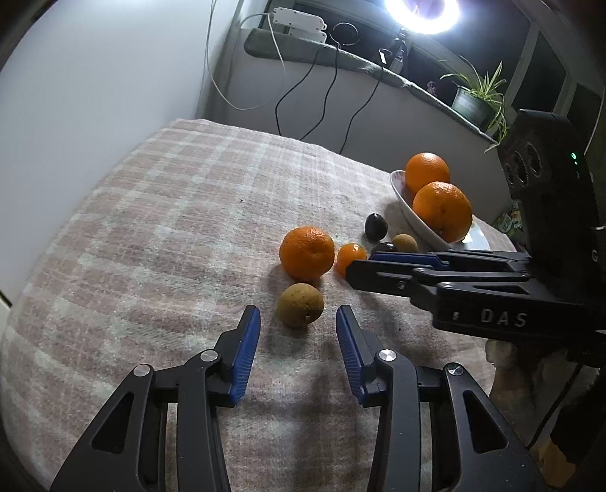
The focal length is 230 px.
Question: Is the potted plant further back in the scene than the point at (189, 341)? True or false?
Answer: true

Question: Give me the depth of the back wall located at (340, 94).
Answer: 480 mm

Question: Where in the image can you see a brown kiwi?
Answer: (299, 305)

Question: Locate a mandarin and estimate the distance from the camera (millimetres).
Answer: (307, 253), 146 mm

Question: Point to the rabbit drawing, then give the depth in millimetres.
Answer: no rabbit drawing visible

